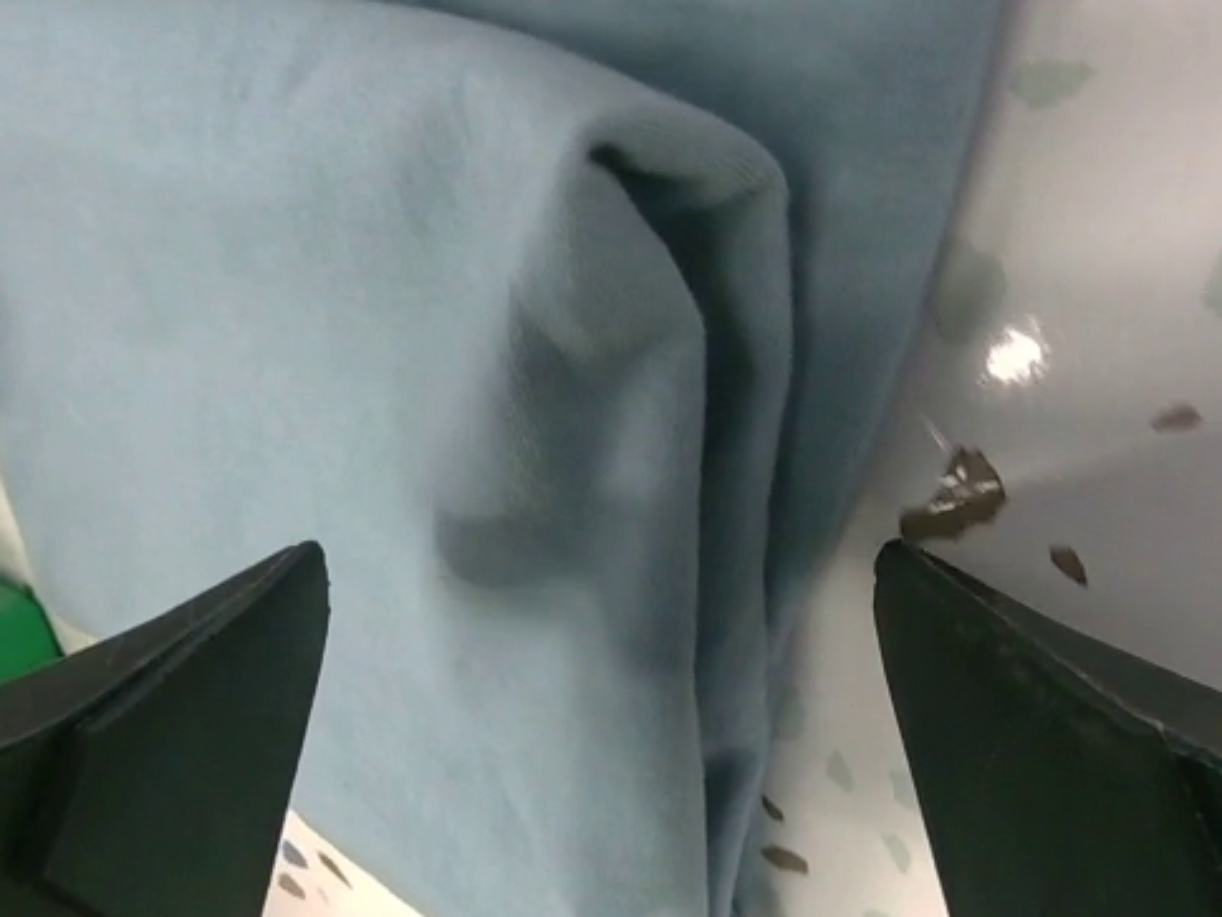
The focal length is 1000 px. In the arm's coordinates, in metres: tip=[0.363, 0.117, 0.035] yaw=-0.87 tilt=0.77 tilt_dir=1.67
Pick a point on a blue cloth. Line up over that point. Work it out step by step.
Blue cloth: pixel (352, 269)
Where the gripper would land: (601, 569)
Offset right in the picture ≈ -0.049 m
Offset up in the picture ≈ 0.038 m
Picture right, in the arm's axes = (cos(yaw), sin(yaw)) = (cos(-0.87), sin(-0.87)) = (0.645, -0.764)
Picture up, in the arm's axes = (-sin(yaw), cos(yaw)) = (0.764, 0.645)
Move = offset right × picture right + offset up × picture up = -0.049 × (0.645, -0.764) + 0.038 × (0.764, 0.645) = (-0.003, 0.062) m
Goal = tip + move = (0.363, 0.117) + (-0.003, 0.062) = (0.360, 0.179) m
Distance to move = √((-0.003)² + 0.062²) = 0.062 m
Lined up already (within 0.02 m)? 0.062 ≥ 0.02, so no
